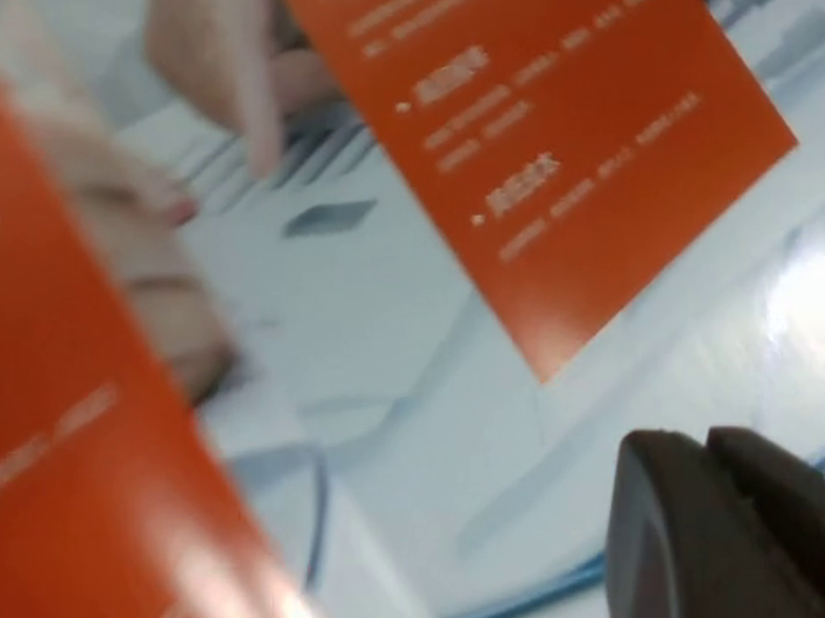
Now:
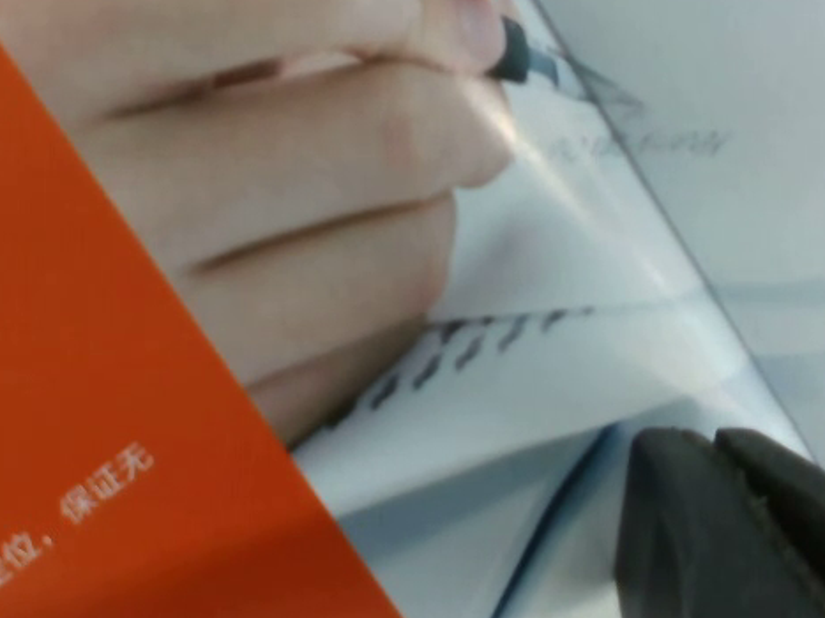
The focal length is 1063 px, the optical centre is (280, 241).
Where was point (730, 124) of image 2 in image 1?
[275, 302]
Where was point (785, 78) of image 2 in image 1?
[300, 281]
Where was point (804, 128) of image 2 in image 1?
[313, 304]
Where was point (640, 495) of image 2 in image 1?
on the gripper
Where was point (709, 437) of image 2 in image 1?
on the gripper
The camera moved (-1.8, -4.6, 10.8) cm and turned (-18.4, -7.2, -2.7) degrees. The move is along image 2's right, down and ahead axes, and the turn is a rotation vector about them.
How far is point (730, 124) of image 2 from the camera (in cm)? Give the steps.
Same point in image 1: (275, 302)
Lens distortion: small
Without the rotation = (275, 302) rotated by (18.4, 7.2, 2.7) degrees = (418, -44)
Parallax in x = 418 − 730 = -312 px
Pixels from centre = 418 − 280 = 138 px
Depth = (focal length × move right − pixels from centre × move ahead) / parallax = (1063 × (-1.8) − 138 × 10.8) / (-312) = (-1913.4 − 1490.4) / (-312) = -3403.8 / (-312) = 10.9 cm
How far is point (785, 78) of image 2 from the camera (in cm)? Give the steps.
Same point in image 1: (300, 281)
Lens distortion: small
Without the rotation = (300, 281) rotated by (18.4, 7.2, 2.7) degrees = (446, -66)
Parallax in x = 446 − 785 = -339 px
Pixels from centre = 446 − 280 = 166 px
Depth = (focal length × move right − pixels from centre × move ahead) / parallax = (1063 × (-1.8) − 166 × 10.8) / (-339) = (-1913.4 − 1792.8) / (-339) = -3706.2 / (-339) = 10.9 cm
